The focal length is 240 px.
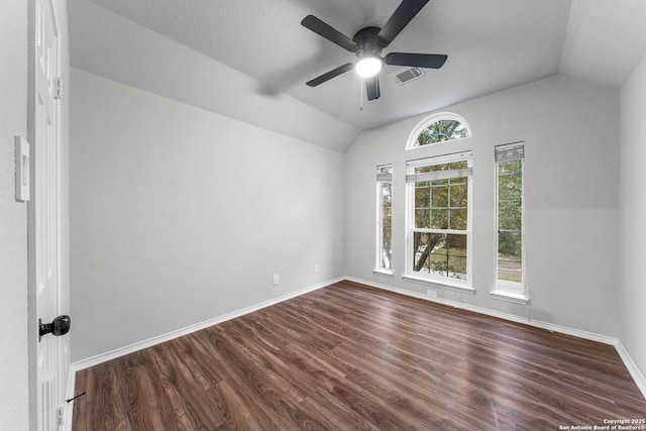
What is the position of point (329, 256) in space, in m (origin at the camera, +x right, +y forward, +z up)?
(0.12, 4.28, -0.74)

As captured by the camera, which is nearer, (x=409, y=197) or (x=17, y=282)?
(x=17, y=282)

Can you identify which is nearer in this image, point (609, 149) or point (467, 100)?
point (609, 149)

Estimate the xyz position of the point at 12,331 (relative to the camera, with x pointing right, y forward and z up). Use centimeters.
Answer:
(-63, 49, -24)

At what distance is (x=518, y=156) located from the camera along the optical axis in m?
2.78

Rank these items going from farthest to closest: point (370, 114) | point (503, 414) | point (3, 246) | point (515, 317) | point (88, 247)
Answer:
point (370, 114) → point (515, 317) → point (88, 247) → point (503, 414) → point (3, 246)

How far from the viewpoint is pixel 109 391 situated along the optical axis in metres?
1.76

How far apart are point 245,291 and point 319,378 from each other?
1.56 meters

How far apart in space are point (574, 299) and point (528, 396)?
1.40 metres

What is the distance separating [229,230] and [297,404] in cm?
195

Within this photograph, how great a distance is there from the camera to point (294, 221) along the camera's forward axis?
12.1 feet

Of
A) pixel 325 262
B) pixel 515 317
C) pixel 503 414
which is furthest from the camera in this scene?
pixel 325 262

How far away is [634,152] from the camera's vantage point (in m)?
1.94

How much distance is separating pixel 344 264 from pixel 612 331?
3279 mm

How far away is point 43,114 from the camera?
985 millimetres

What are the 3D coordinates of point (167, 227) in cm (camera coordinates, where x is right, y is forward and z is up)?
(-161, 246, -12)

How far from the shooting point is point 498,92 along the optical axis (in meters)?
2.86

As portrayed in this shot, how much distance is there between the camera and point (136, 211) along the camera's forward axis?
7.47 feet

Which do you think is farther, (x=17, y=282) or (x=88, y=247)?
(x=88, y=247)

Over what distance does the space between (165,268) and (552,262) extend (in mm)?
4068

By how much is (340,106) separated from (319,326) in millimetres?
2840

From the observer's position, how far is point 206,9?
5.84 ft

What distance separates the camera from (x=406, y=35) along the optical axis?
2033 millimetres
